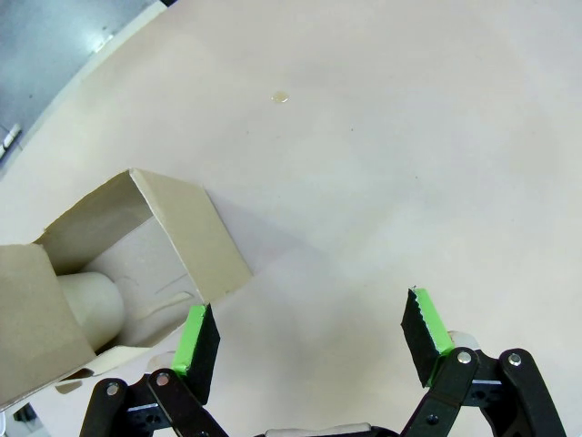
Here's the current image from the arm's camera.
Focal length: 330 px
The brown cardboard carrier @ (x=172, y=232) — depth?
0.164 m.
Point (x=62, y=369) — depth?
0.138 m.
Point (x=185, y=385) — depth?
0.087 m.
Point (x=61, y=167) — depth?
0.283 m.
Point (x=311, y=403) — depth?
0.234 m.
